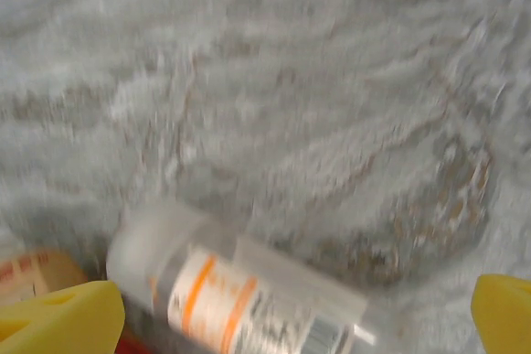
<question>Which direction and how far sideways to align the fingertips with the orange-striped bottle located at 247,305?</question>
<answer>Left 0.8 in</answer>
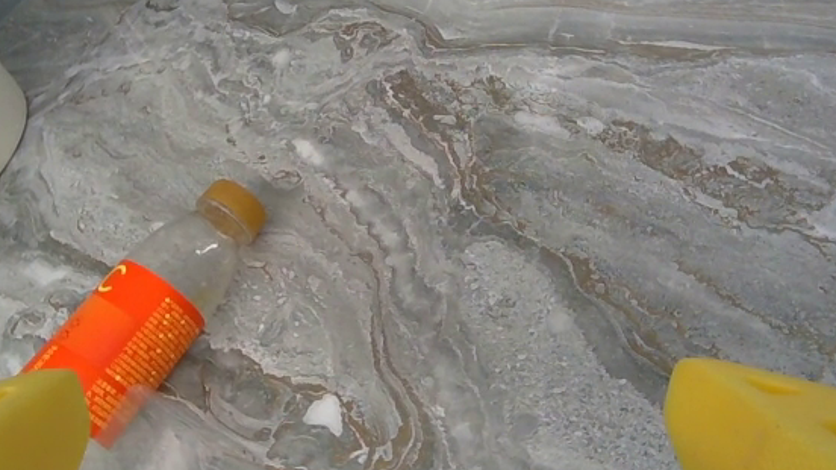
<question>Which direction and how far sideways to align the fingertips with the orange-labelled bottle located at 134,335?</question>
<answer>Left 4.6 in</answer>
